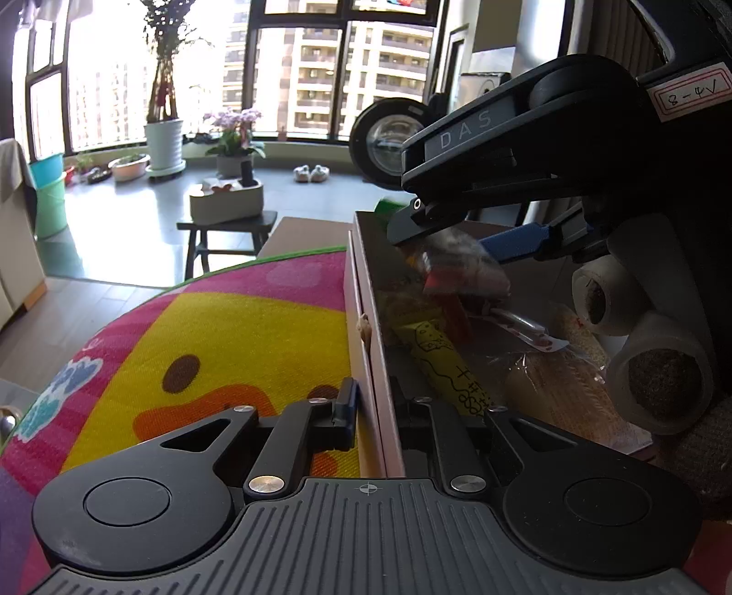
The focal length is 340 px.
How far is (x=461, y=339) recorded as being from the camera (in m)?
0.22

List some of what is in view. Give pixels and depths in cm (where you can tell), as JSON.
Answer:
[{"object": "yellow packet", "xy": [439, 357], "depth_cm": 18.4}, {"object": "blurred snack packet", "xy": [462, 266]}, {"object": "colourful play mat", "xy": [206, 330], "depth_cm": 20.9}, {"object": "open cardboard box", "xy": [366, 293]}]

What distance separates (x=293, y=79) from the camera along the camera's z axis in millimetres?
2098

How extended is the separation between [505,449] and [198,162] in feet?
8.89

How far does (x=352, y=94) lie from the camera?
7.177 ft

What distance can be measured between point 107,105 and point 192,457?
3471mm

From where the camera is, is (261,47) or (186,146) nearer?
(261,47)

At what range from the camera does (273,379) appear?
18.4 centimetres

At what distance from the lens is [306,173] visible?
2.11m

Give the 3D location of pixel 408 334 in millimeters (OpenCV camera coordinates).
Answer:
(24, 19, 201)

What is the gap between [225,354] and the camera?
0.636 ft

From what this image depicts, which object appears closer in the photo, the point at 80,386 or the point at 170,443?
the point at 170,443

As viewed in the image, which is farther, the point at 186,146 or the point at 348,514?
the point at 186,146

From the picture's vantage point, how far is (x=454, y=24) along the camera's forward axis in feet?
5.30

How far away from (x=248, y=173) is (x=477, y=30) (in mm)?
1371

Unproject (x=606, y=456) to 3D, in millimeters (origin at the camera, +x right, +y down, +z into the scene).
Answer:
(55, 36, 58)

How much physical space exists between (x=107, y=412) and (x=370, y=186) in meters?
2.17

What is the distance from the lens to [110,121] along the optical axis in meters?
2.09
